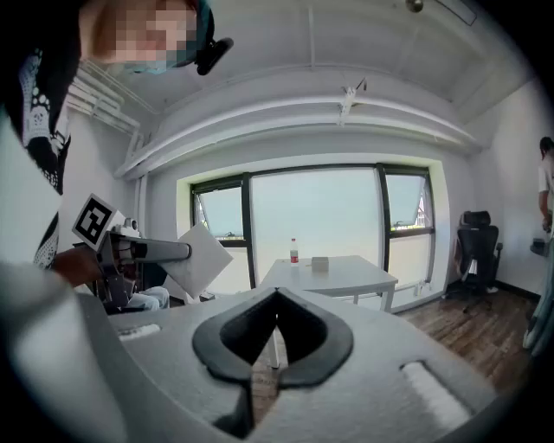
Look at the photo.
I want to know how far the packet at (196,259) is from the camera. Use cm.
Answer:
17.9 cm
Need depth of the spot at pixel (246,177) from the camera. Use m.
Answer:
1.553 m
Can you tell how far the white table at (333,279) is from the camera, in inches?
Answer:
27.4 in
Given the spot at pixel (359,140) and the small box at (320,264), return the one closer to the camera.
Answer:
The small box at (320,264)
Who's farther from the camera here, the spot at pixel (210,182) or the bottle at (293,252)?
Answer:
The spot at pixel (210,182)
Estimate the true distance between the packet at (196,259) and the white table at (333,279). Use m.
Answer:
0.741 m
